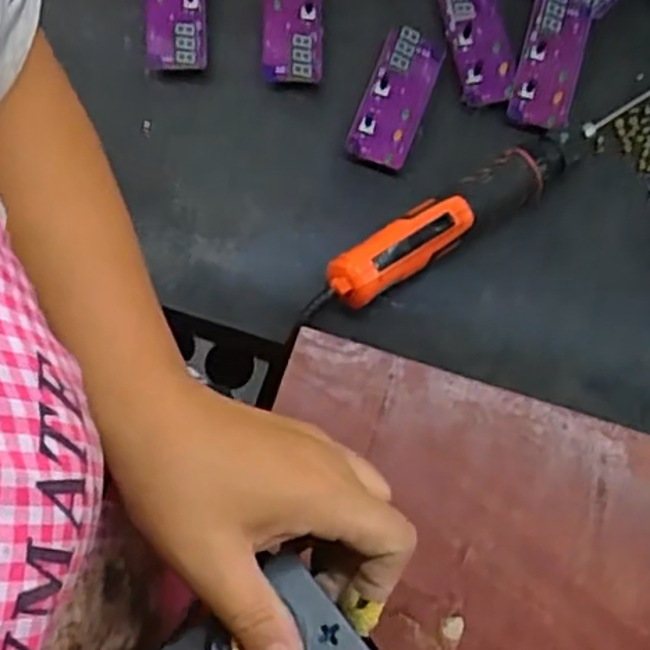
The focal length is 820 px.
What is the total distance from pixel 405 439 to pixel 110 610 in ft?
0.81

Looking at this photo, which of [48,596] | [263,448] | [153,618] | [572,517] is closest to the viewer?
[48,596]

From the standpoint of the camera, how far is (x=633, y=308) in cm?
61.4

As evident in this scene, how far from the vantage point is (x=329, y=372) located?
0.57 metres

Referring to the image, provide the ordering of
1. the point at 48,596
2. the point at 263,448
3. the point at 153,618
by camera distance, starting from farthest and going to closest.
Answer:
the point at 153,618 → the point at 263,448 → the point at 48,596

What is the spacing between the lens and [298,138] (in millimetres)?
668

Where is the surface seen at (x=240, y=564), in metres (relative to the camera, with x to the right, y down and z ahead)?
(-0.032, 0.092, 0.313)

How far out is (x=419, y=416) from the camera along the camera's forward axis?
0.56m

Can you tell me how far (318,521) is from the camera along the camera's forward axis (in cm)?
32.1

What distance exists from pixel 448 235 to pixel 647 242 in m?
0.16

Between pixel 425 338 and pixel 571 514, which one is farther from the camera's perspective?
pixel 425 338

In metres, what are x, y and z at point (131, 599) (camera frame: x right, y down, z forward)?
(-0.091, 0.129, 0.385)

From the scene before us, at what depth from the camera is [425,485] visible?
550 mm

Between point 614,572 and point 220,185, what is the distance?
1.352 ft

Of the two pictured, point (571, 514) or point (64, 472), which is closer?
point (64, 472)

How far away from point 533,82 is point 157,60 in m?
0.30

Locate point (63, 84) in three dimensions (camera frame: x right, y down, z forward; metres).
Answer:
(-0.121, -0.112, 0.382)

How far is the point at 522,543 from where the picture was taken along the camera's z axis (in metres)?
0.54

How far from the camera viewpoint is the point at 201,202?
669 millimetres

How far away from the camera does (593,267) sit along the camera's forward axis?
618 millimetres

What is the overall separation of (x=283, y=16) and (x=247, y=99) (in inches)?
2.84

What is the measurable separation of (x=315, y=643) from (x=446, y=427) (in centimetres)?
25.2

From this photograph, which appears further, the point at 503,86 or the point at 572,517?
the point at 503,86
